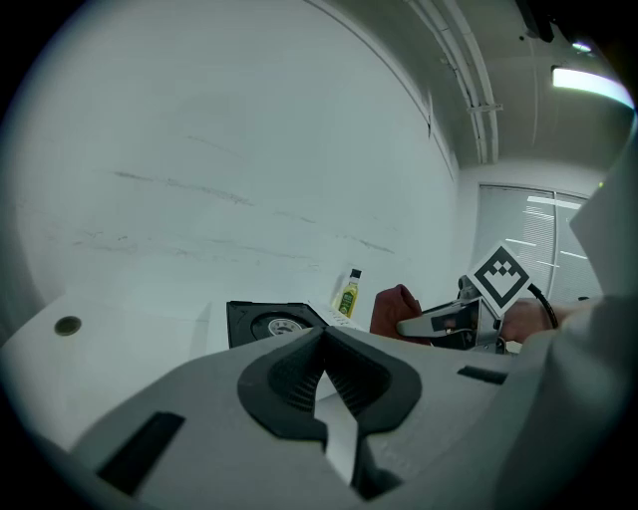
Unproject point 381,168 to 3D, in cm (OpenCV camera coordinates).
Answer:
(25.7, -36.6, 56.6)

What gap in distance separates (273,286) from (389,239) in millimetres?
559

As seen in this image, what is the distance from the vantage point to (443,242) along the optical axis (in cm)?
131.6

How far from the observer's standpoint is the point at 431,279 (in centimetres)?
124.7

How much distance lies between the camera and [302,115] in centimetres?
34.2

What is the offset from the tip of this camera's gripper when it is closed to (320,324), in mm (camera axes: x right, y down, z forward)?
(-9, 110, 223)

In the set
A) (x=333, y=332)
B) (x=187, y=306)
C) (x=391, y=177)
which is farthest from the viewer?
(x=391, y=177)

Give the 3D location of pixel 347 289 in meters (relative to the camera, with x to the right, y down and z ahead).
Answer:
(0.092, 0.122, 0.511)

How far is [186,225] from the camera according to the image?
0.261m

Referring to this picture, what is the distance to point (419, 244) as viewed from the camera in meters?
0.912

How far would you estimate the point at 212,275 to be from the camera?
311 millimetres

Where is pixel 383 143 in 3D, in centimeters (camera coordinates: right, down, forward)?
(27.5, -49.0, 55.0)

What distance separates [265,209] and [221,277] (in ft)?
0.650

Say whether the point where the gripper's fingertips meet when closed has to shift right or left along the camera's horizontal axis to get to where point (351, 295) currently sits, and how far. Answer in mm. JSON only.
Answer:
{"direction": "right", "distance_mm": 96}

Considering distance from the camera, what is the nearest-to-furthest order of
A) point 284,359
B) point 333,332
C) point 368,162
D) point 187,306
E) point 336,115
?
point 284,359
point 333,332
point 187,306
point 336,115
point 368,162

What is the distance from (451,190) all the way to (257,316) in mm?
2091

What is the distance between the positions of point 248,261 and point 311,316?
208mm

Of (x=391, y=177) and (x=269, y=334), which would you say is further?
(x=391, y=177)

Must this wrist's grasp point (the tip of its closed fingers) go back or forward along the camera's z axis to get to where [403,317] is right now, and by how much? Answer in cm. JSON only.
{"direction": "forward", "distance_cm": 9.9}

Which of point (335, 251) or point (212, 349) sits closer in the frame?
point (212, 349)

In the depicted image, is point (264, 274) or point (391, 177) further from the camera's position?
point (391, 177)

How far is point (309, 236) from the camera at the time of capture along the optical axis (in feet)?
1.443

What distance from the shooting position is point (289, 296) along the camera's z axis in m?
0.438

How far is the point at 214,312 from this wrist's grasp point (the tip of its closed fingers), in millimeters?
289

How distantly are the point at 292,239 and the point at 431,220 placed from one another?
111.8 cm

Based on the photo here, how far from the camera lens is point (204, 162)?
0.827ft

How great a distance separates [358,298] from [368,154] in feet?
1.942
